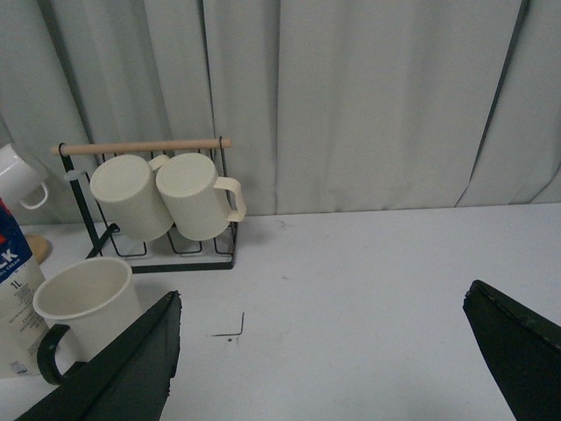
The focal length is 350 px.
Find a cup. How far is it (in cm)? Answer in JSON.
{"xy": [121, 184], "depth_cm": 42.1}
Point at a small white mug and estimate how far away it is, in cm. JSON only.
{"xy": [90, 297], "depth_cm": 41.9}
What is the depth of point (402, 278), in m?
0.494
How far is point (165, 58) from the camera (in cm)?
46.4
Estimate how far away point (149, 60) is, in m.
0.479
